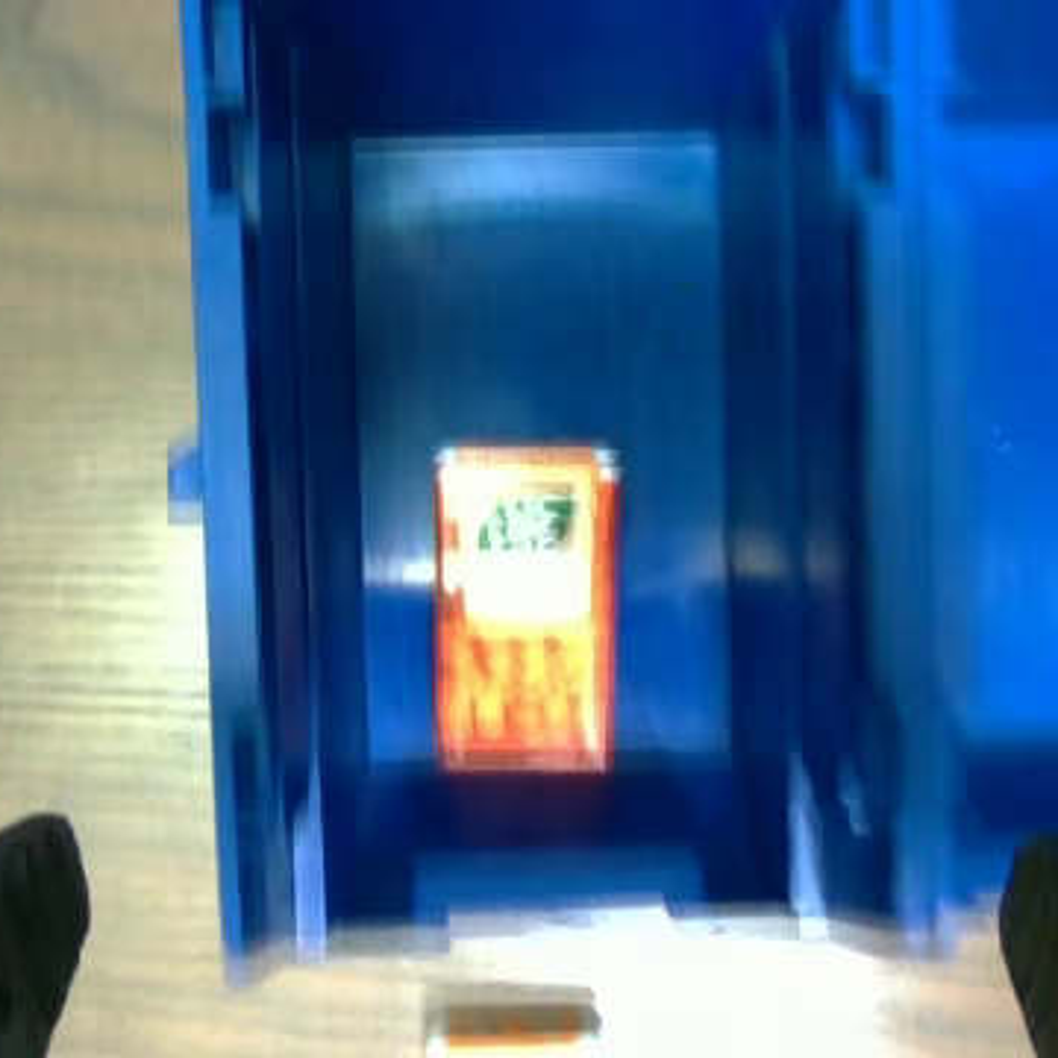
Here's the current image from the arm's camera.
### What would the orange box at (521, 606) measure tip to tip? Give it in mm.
59 mm.

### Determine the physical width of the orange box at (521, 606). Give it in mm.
Roughly 31 mm.

